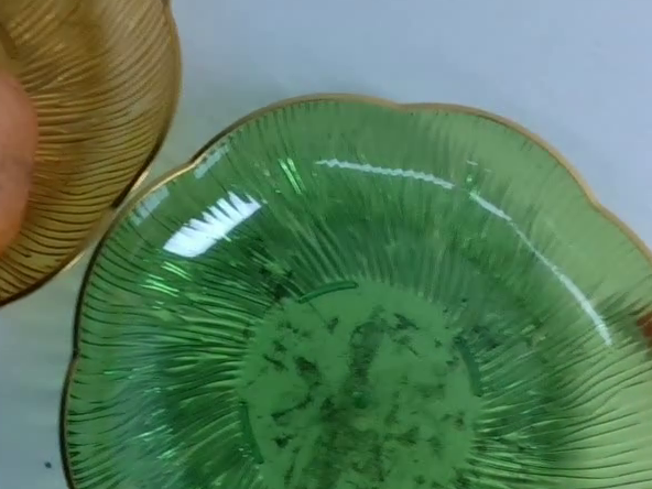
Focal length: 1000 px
Q: Say the depth of pixel [304, 403].
A: Looks like 425 millimeters.
Q: Pixel [339, 232] or pixel [0, 131]: which one is nearer the camera?
A: Pretty sure it's pixel [0, 131].
Q: Depth estimate for pixel [199, 366], please.
A: That's 419 millimeters.
